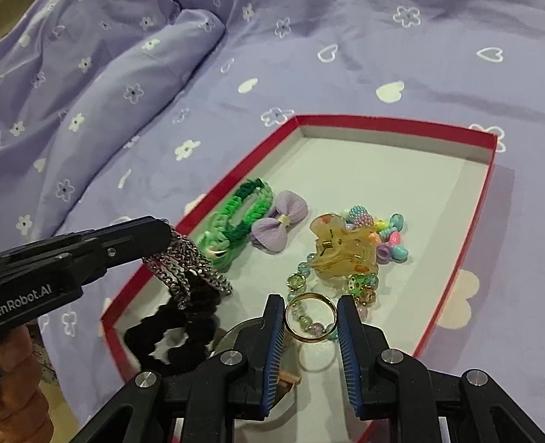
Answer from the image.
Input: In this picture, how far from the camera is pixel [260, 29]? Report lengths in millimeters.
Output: 493 mm
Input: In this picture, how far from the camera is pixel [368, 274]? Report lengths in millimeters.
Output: 155 mm
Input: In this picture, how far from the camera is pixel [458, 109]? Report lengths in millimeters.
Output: 226 mm
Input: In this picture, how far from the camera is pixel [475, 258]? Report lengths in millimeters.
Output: 136 mm
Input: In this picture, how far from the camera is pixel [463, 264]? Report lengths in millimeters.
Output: 138 mm
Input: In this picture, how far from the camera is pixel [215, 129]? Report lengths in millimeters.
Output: 395 mm
